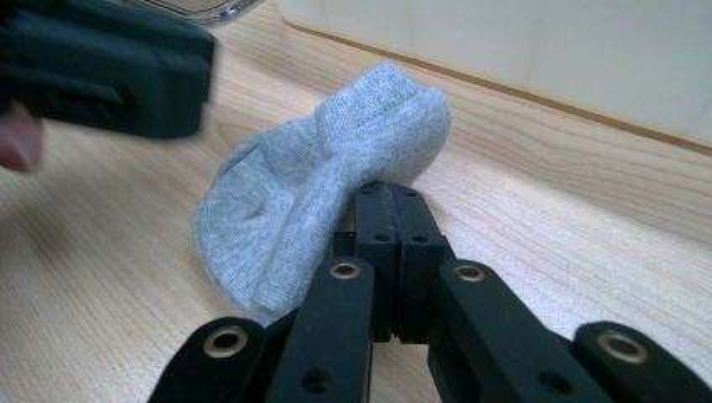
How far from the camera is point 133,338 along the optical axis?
4.93 inches

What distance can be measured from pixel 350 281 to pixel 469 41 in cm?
13.2

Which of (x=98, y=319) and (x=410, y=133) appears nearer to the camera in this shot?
(x=410, y=133)

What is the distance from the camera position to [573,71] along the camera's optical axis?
0.14m

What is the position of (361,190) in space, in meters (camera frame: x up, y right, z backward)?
(0.003, 0.002, -0.090)

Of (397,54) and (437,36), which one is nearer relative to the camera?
(437,36)

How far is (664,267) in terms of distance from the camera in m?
0.11

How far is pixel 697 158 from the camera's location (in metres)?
0.13

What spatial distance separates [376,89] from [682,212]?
112 millimetres

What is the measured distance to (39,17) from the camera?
0.327 ft

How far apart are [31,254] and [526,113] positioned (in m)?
0.22

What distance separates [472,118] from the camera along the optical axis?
0.16 metres

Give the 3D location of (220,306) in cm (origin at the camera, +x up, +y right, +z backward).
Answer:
(-3.7, -4.7, -12.7)

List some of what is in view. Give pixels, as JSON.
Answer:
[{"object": "soft grey sock", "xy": [321, 177]}]

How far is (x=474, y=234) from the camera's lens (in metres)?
0.13

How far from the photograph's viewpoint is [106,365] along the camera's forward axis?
121mm

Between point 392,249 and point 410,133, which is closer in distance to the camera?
point 392,249

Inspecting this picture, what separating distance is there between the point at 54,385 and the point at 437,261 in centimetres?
13.4
